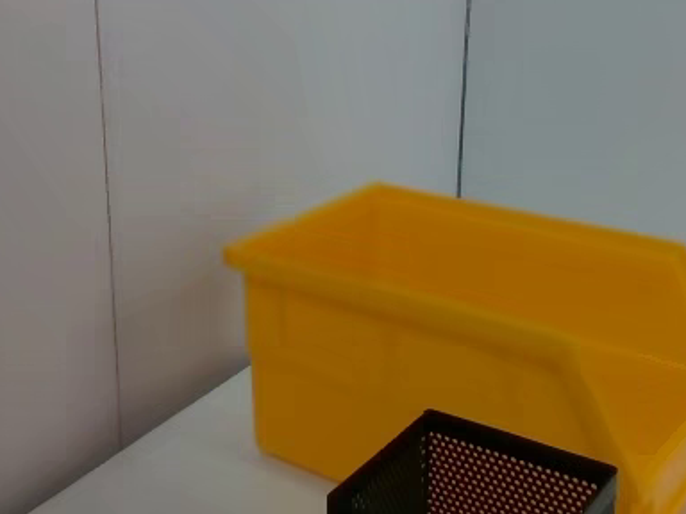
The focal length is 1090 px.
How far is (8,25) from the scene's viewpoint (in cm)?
48.3

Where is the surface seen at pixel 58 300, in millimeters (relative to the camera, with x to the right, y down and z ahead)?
(-145, 22, 548)

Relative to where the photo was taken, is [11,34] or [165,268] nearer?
[11,34]

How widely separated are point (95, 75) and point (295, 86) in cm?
17.4

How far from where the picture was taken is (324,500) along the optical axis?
1.788 feet

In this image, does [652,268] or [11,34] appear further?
[652,268]

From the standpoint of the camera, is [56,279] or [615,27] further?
[615,27]

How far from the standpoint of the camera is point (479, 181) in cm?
89.5

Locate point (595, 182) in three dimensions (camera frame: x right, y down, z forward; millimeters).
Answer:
(194, -58, 853)

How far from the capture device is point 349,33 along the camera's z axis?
0.717m

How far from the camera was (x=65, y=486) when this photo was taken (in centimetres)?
58.2

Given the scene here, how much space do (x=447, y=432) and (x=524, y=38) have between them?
19.69 inches

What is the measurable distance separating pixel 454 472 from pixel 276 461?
188mm

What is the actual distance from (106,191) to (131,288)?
0.061 meters

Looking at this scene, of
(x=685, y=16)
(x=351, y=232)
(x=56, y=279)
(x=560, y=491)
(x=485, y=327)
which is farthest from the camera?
(x=685, y=16)

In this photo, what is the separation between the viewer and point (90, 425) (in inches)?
23.20

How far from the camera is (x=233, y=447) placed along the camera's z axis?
1.941 ft

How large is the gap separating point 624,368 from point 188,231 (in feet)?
0.816

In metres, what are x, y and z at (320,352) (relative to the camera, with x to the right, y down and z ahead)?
(-0.011, 0.046, 0.526)

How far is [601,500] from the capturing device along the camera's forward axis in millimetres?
359

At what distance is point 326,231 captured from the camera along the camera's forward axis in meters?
0.597

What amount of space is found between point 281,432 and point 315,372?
4.9 centimetres

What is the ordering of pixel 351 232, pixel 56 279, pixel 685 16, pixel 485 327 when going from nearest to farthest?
pixel 485 327, pixel 56 279, pixel 351 232, pixel 685 16
